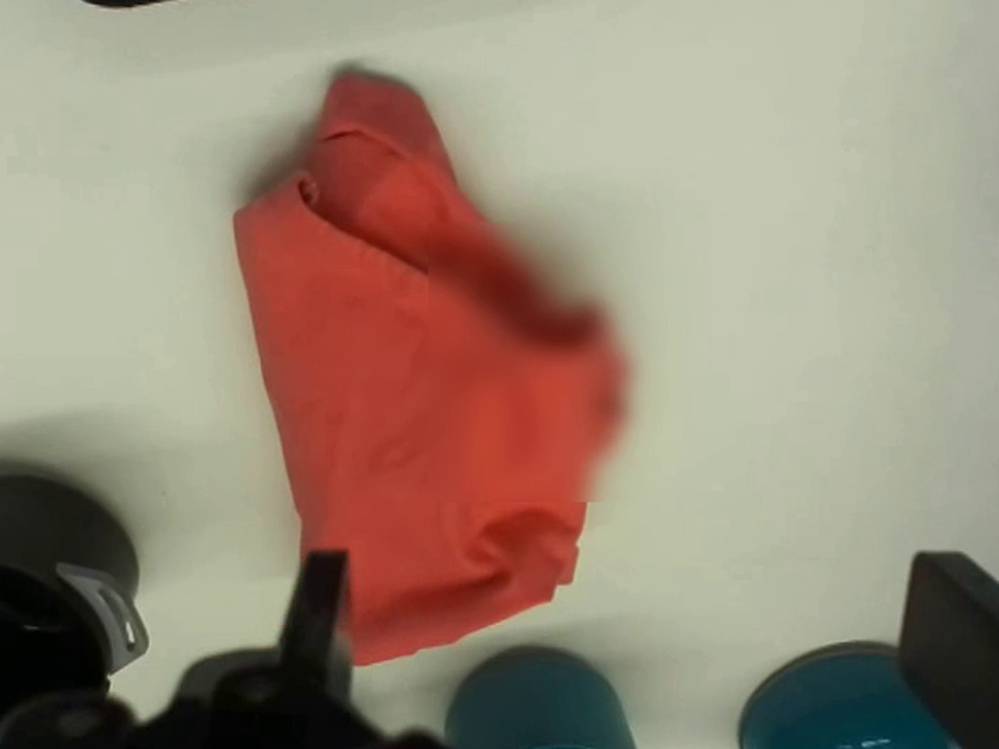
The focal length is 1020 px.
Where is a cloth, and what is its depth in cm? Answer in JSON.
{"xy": [417, 416], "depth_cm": 42.8}
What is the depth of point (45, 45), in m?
0.418
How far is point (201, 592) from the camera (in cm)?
56.8
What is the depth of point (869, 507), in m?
0.561
